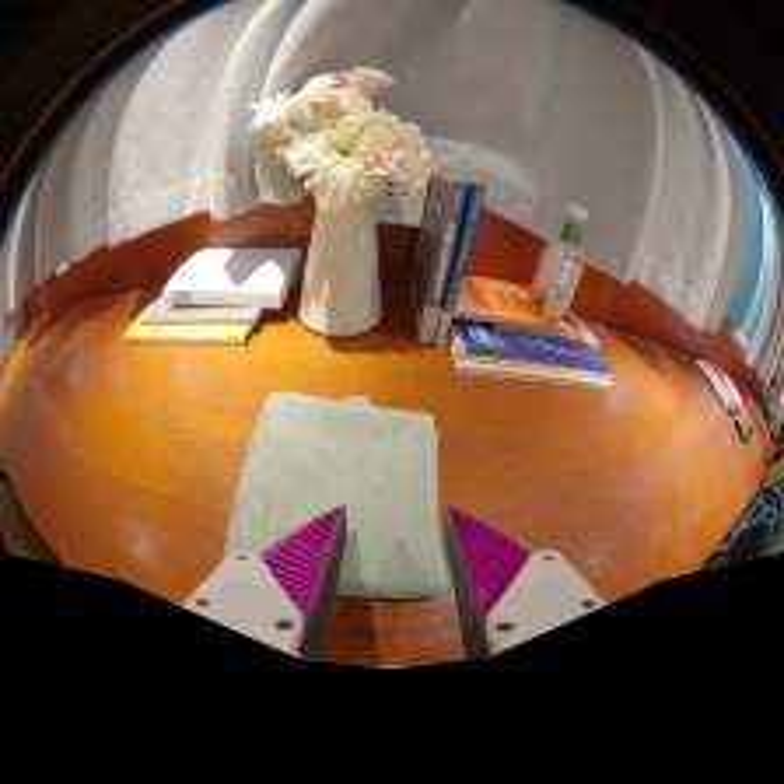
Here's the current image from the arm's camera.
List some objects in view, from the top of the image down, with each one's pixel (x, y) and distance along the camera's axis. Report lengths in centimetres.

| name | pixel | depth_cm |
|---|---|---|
| white flower | [330, 162] | 22.6 |
| dark gray book | [446, 194] | 31.3 |
| blue book | [474, 204] | 30.2 |
| clear plastic bottle | [561, 267] | 38.9 |
| white book | [236, 278] | 41.6 |
| white vase | [341, 295] | 40.1 |
| orange book | [484, 299] | 47.3 |
| yellow book | [201, 330] | 39.5 |
| blue book | [477, 337] | 43.3 |
| white book | [467, 365] | 41.2 |
| green folded cloth | [306, 456] | 27.5 |

